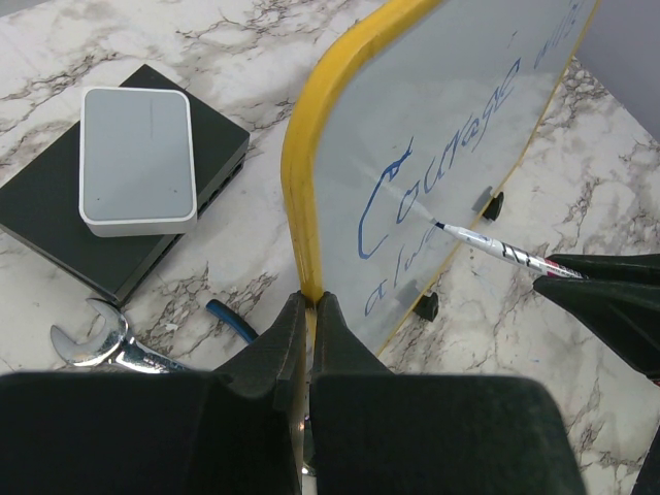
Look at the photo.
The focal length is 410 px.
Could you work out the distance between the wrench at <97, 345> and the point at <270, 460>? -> 10.8 inches
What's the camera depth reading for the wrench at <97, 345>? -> 11.2 inches
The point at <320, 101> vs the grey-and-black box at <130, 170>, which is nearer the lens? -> the point at <320, 101>
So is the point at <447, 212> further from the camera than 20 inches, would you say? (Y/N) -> N
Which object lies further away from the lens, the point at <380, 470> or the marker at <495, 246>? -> the marker at <495, 246>
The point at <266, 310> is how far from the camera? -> 13.0 inches
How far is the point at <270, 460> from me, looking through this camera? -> 2.5 inches
